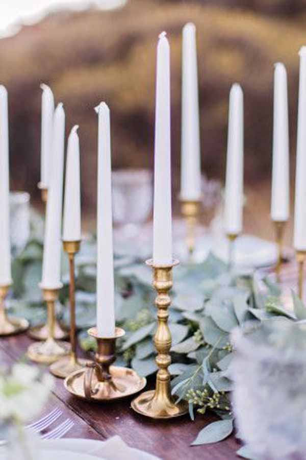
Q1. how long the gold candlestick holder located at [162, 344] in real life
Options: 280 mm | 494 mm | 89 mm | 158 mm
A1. 158 mm

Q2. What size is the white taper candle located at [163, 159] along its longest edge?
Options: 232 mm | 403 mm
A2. 232 mm

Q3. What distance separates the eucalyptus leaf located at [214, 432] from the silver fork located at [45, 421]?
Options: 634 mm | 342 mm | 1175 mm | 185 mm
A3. 185 mm

